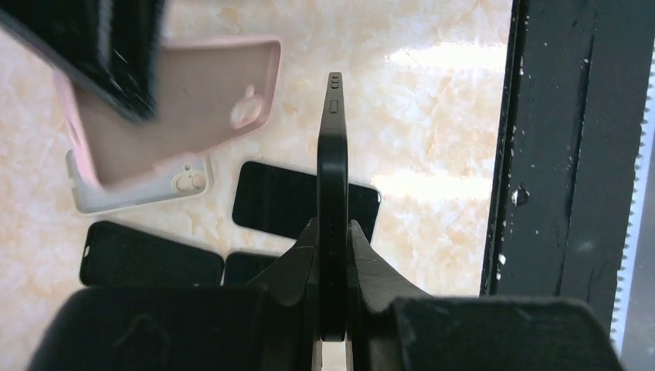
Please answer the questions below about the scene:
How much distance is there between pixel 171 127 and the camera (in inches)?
7.66

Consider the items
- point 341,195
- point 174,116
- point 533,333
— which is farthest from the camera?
point 174,116

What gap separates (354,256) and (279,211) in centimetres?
25.0

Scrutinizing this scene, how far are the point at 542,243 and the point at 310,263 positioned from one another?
0.322 m

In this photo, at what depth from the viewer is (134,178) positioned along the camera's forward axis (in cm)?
18.6

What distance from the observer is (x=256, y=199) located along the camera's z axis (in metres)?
0.342

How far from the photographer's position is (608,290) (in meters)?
0.326

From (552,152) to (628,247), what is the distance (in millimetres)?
119

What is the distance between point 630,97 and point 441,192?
7.69 inches

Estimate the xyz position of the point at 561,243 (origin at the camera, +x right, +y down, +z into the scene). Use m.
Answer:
(0.227, 0.058, 0.328)

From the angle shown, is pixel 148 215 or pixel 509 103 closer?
pixel 509 103

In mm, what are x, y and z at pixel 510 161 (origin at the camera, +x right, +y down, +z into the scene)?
(176, -23, 329)

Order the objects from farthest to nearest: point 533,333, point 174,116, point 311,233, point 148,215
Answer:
point 148,215 > point 174,116 > point 311,233 > point 533,333

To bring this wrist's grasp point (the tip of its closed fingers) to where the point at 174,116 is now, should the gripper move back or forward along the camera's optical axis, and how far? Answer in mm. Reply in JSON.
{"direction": "forward", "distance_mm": 46}

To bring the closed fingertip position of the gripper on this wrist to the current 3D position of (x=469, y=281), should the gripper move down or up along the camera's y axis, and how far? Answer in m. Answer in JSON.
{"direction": "down", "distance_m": 0.080}

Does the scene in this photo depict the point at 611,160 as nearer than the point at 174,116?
No

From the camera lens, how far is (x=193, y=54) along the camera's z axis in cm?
20.3

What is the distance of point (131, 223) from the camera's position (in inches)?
14.19

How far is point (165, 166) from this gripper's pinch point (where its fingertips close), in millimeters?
111

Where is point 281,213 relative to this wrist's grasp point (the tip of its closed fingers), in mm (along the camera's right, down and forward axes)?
(-52, 9, 192)

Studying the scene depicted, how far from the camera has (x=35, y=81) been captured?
13.97 inches

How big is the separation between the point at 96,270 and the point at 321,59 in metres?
0.332

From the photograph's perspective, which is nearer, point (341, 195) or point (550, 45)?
point (341, 195)

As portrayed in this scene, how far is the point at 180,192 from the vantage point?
1.157ft

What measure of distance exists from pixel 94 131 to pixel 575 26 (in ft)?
1.317

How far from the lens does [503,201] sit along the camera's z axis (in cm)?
33.3

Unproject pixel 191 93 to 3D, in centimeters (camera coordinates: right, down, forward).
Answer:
(-8.5, -5.6, 20.1)
